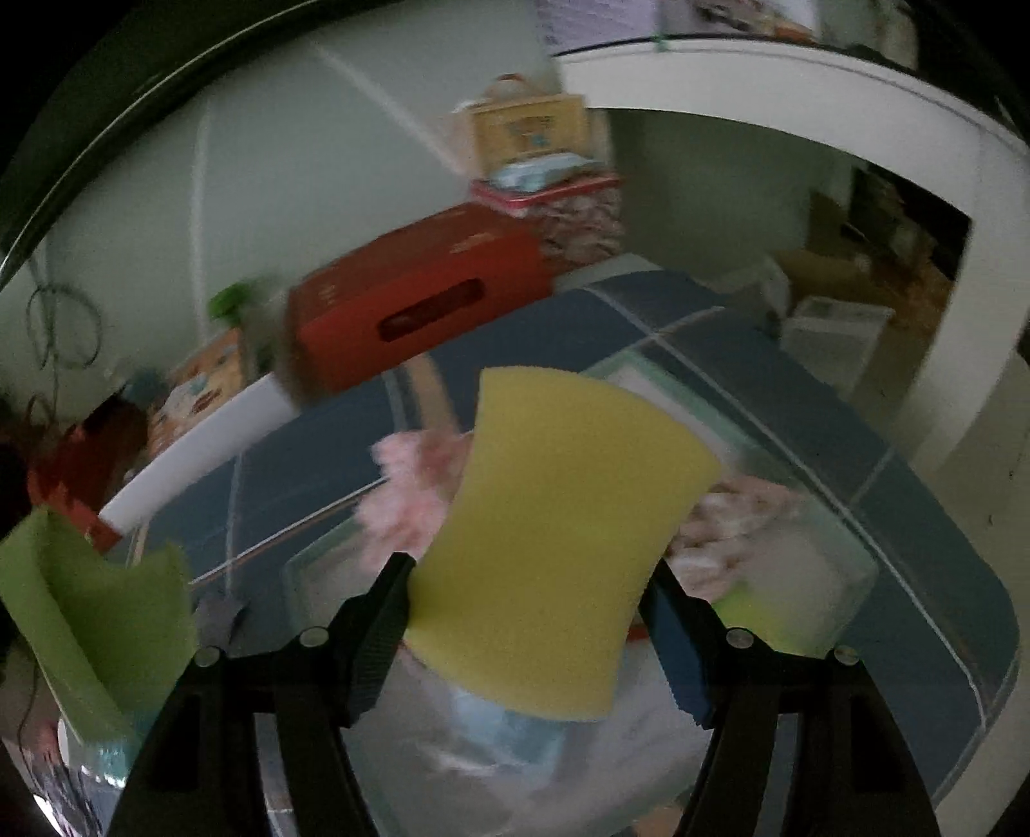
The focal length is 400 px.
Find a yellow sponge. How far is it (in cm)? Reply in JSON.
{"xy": [561, 535], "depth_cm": 10.1}
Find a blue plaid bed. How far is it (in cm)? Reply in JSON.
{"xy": [805, 413], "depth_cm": 24.9}
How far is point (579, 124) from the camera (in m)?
0.49
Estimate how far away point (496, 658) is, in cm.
9.2
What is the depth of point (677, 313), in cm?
35.0
